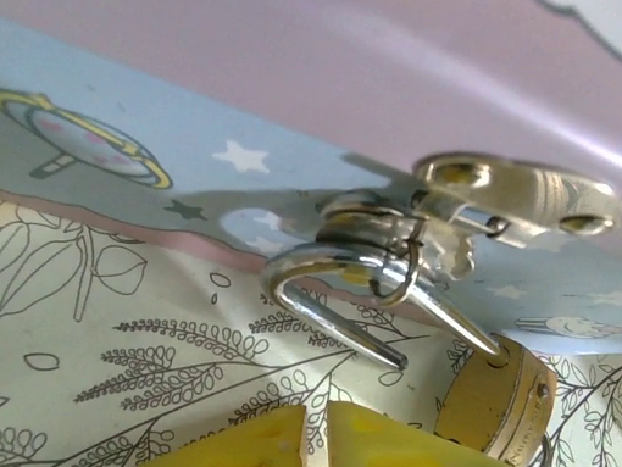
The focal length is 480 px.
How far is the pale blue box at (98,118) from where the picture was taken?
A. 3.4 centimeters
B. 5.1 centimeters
B
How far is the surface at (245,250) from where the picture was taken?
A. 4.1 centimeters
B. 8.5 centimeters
B
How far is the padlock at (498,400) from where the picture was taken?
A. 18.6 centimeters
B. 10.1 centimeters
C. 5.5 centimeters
B
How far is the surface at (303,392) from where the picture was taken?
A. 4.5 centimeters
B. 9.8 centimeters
B
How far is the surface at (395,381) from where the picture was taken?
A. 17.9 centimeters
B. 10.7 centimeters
B
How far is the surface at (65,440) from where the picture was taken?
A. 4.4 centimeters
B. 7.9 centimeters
B
